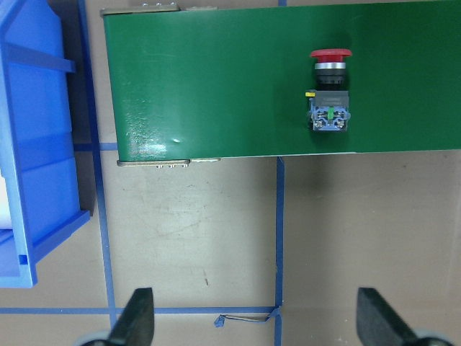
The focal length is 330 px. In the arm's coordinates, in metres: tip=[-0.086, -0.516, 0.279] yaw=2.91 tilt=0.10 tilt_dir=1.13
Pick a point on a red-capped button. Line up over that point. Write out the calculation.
Red-capped button: at (335, 54)
Spot straight below the gripper: (246, 175)
Error right in the picture ≈ 0.088 m
Error up in the picture ≈ 0.139 m
Picture right, in the arm's axes = (cos(yaw), sin(yaw)) = (cos(2.91), sin(2.91)) = (-0.973, 0.230)
Picture up, in the arm's axes = (-sin(yaw), cos(yaw)) = (-0.230, -0.973)
Move = error right × picture right + error up × picture up = 0.088 × (-0.973, 0.230) + 0.139 × (-0.230, -0.973) = (-0.118, -0.115) m
Goal = tip + move = (-0.086, -0.516) + (-0.118, -0.115) = (-0.204, -0.631) m
Length of the move = √((-0.118)² + (-0.115)²) = 0.165 m
Lined up already (within 0.02 m)? 0.165 ≥ 0.02, so no
